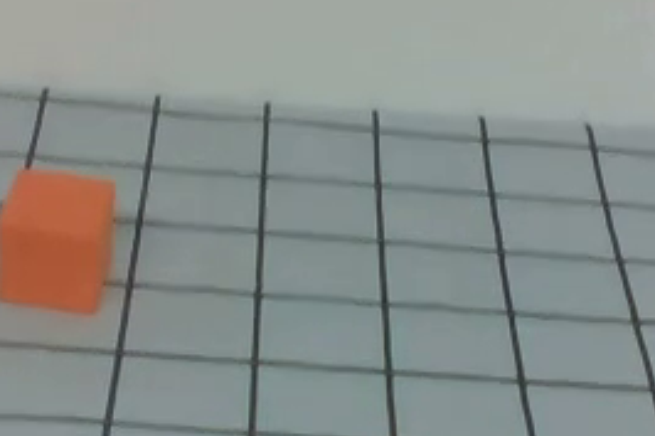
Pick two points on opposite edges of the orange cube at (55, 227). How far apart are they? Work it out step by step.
Real size ≈ 4.8 cm
Endpoints: (45, 305), (63, 173)
Size in pixels = √((63 − 45)² + (305 − 173)²) = 133 px
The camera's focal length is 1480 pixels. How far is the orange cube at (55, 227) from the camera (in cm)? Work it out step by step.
Depth = focal length × real size / size in pixels = 1480 × 4.8 / 133 = 53.4 cm
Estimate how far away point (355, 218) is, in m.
0.60
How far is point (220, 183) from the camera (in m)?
0.61
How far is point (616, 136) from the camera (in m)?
0.67
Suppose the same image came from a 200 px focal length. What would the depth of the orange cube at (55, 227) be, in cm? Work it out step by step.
Depth = focal length × real size / size in pixels = 200 × 4.8 / 133 = 7.2 cm
